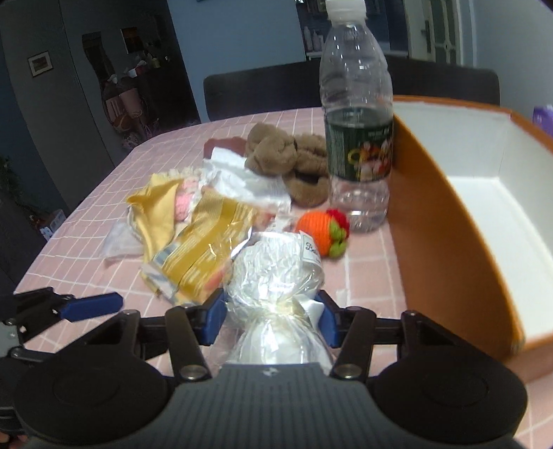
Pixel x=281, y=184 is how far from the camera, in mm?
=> I'd estimate 304 mm.
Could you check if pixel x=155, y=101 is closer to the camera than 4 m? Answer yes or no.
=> yes
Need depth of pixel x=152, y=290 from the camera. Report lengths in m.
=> 0.245 m from the camera.
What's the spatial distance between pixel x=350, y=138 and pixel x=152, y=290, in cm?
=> That's roughly 23.4 cm.
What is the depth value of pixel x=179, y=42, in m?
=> I'd estimate 1.537 m.
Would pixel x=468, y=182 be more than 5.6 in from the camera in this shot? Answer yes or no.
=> yes
